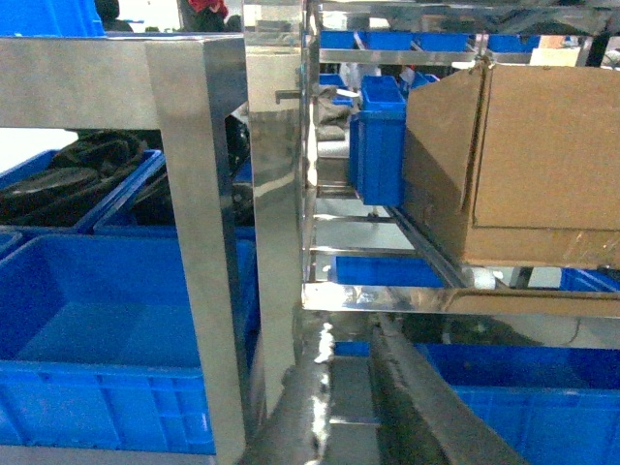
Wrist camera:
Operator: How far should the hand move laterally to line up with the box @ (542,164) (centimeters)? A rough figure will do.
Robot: 20 centimeters right.
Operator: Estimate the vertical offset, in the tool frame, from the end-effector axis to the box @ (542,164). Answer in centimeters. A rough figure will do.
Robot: 6 centimeters down.
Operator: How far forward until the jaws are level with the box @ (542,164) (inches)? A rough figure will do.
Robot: 11 inches.
